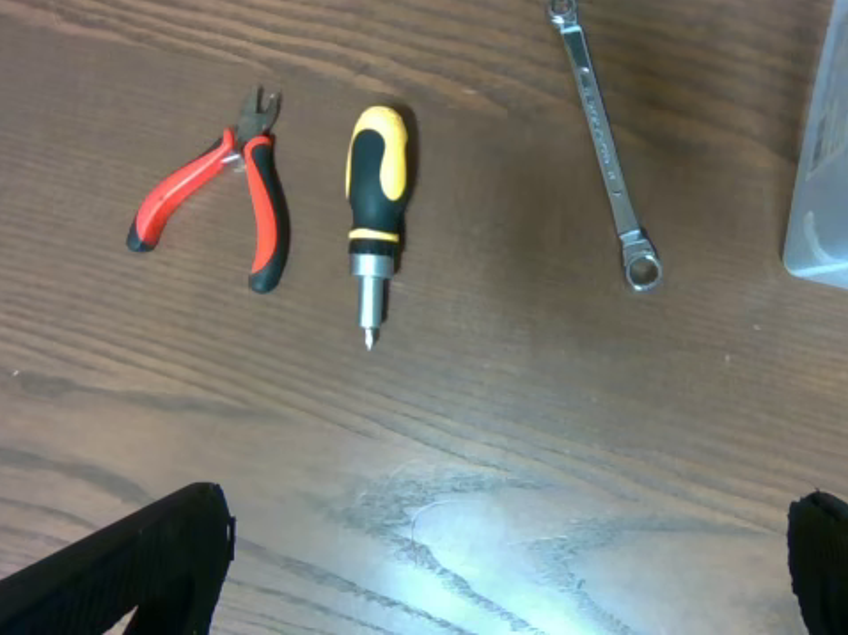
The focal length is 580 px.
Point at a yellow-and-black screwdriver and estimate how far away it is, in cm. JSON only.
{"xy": [375, 164], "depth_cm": 27.9}
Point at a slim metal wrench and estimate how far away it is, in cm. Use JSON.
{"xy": [639, 254], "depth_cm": 29.1}
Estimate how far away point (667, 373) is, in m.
0.29
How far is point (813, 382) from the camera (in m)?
0.29
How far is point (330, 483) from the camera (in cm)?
29.4
